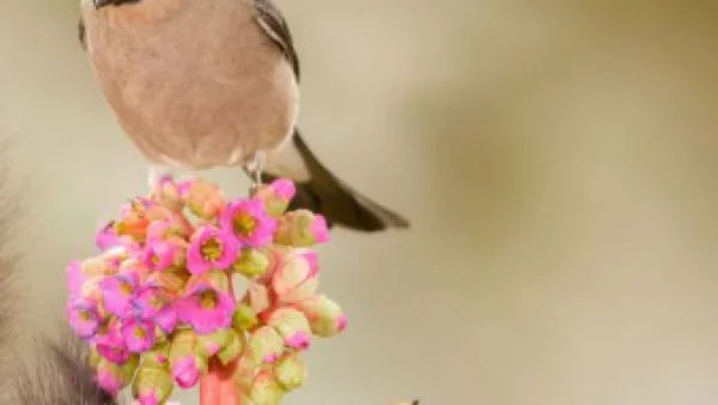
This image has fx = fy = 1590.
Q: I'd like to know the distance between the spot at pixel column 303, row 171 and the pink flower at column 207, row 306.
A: about 5.2 inches
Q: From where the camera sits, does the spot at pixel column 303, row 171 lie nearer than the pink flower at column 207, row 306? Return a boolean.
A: false
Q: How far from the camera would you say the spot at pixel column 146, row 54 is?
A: about 19.9 inches
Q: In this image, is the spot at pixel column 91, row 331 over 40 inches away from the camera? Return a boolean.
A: false
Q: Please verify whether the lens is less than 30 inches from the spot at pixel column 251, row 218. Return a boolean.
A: true
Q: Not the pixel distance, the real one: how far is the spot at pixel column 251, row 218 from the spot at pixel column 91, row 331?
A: about 2.3 inches
